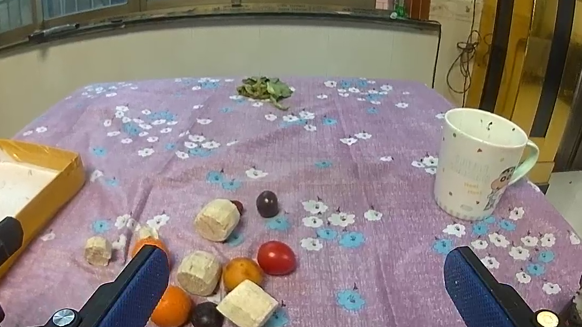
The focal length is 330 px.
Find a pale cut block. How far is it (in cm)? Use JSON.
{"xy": [248, 305], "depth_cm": 21.1}
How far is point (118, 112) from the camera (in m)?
0.554
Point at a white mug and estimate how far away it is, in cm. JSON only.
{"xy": [483, 149], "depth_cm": 28.8}
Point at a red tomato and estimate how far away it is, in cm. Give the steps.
Position in the image: (275, 257)
Edge pixels: (257, 257), (295, 257)
Size in pixels = 295 − 257 = 38 px
Real size ≈ 3.2 cm
Depth = focal length × real size ÷ size in pixels = 330 × 3.2 ÷ 38 = 27.8 cm
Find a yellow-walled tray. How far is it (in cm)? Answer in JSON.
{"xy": [28, 168], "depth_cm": 37.6}
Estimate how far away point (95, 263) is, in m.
0.254
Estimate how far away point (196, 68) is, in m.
1.340
